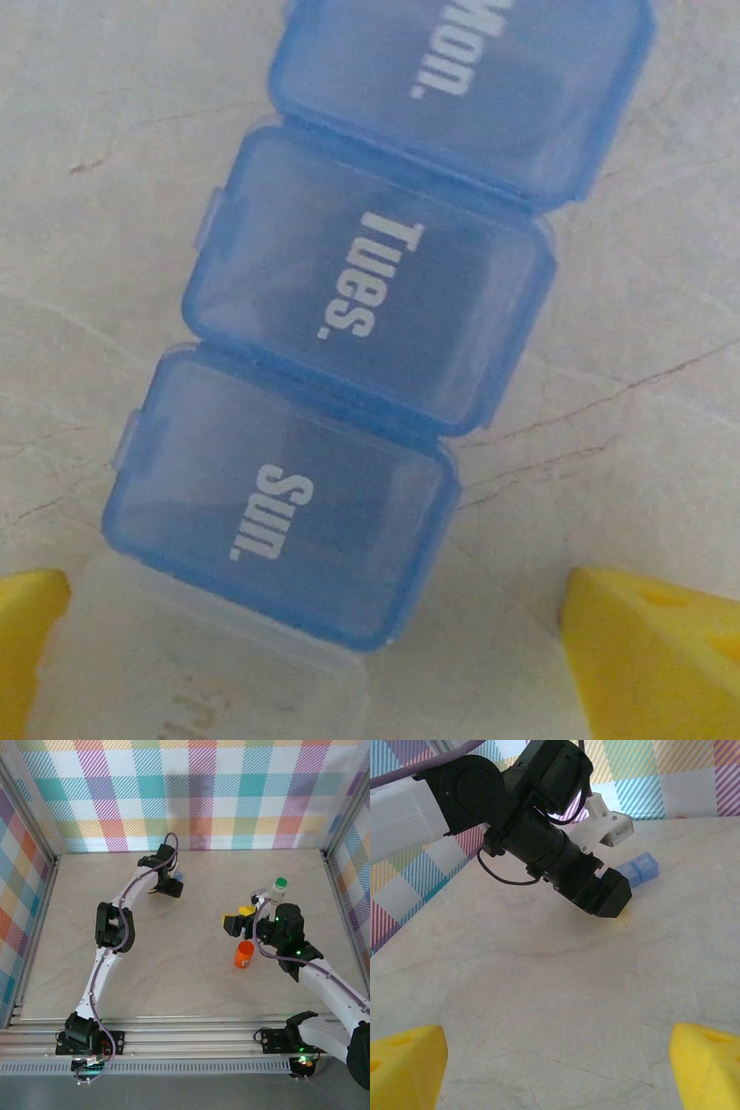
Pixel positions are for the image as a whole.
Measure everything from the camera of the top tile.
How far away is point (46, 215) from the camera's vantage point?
91mm

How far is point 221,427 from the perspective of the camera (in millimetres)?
76

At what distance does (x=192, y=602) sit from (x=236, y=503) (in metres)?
0.028

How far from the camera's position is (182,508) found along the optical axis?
0.246ft

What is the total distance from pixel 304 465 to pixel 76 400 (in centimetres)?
4.2

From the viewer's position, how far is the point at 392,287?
0.077 m

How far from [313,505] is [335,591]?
12 millimetres

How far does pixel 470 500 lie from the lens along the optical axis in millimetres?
96

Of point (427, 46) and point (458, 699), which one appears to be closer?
point (427, 46)

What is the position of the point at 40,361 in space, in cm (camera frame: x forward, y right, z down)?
(9.3, -5.3, -0.1)

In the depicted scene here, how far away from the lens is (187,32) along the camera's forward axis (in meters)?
0.090

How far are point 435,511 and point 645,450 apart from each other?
3.7 centimetres

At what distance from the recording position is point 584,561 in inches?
3.81

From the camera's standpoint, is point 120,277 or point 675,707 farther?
point 120,277

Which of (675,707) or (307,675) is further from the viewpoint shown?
(307,675)

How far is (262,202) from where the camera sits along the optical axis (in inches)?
3.00

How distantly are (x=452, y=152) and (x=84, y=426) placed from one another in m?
0.069

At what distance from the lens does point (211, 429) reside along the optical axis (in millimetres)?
76

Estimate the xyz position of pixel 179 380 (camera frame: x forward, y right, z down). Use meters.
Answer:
(0.077, -0.025, 0.001)

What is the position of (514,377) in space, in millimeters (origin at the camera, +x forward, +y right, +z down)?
(94, 22, 1)

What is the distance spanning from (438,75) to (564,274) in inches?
1.39
